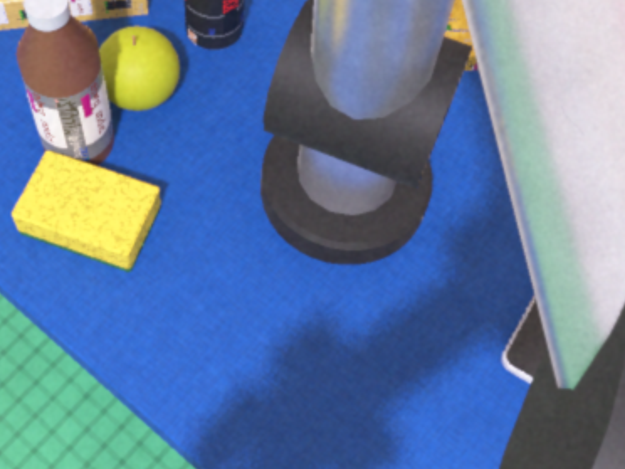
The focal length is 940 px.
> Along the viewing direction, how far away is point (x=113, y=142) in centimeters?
The camera is 78.1 cm from point (x=113, y=142).
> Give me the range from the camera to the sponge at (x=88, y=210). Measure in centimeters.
Roughly 71.6 cm.
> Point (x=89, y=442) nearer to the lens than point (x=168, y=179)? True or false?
False.
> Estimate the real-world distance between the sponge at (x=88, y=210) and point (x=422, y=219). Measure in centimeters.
They're about 26.6 cm apart.
